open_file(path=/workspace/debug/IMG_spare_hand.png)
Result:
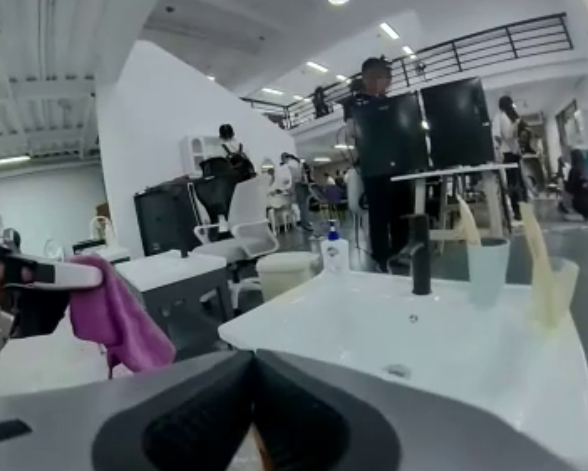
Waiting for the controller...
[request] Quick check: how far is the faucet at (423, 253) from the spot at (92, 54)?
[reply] around 337 centimetres
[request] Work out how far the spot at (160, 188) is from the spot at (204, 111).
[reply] around 242 centimetres
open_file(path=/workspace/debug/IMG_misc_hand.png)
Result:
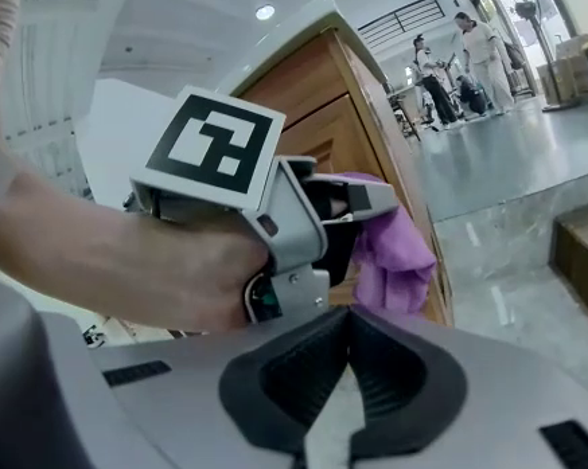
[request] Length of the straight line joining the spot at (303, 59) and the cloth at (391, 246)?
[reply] around 22 centimetres
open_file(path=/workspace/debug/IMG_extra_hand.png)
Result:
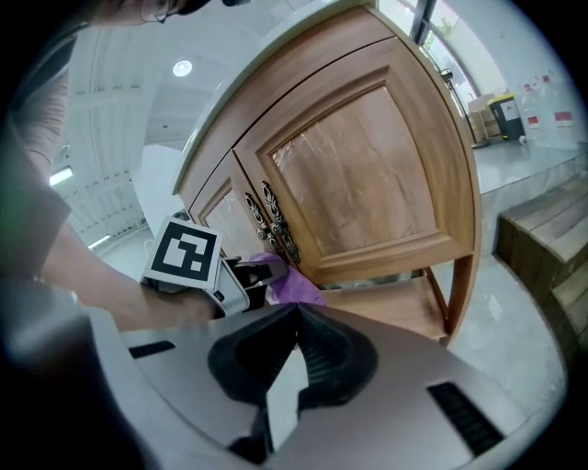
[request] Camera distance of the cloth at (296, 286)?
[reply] around 23 centimetres
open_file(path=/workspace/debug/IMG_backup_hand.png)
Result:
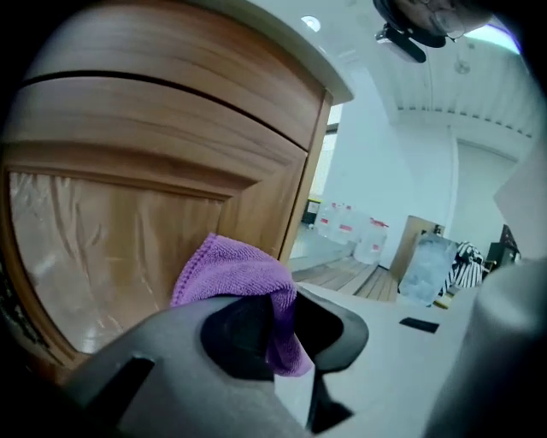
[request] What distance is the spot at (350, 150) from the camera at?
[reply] around 235 centimetres
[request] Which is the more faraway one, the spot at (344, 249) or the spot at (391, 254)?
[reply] the spot at (391, 254)
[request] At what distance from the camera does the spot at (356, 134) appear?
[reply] around 224 centimetres
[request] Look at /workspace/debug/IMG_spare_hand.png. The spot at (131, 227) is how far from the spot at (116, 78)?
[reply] around 172 centimetres
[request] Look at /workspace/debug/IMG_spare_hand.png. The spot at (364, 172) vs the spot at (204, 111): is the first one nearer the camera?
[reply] yep
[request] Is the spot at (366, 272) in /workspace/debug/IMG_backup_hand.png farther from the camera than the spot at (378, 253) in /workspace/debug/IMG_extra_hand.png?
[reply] yep
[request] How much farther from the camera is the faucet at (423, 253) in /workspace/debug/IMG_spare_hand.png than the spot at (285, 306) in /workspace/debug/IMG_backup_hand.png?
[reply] 46 centimetres
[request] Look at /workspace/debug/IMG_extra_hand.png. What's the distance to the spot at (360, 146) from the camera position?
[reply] around 14 centimetres
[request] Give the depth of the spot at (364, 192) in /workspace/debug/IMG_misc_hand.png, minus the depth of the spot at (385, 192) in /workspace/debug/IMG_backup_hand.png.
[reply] -170 centimetres
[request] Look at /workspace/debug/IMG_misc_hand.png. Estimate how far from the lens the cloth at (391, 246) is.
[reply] around 17 centimetres
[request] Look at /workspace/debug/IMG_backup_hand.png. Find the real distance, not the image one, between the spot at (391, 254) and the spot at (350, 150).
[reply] around 215 centimetres
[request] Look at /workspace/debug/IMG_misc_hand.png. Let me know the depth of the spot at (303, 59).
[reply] around 17 centimetres
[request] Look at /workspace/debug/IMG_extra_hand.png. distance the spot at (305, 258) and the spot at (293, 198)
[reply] around 10 centimetres
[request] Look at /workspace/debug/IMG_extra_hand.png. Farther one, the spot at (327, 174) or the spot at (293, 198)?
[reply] the spot at (293, 198)
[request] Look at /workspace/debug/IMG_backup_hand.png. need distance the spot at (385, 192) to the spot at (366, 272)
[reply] around 157 centimetres
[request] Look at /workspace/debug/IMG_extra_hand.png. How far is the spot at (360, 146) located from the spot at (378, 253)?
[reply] around 14 centimetres
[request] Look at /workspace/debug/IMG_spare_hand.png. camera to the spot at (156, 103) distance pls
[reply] around 307 centimetres
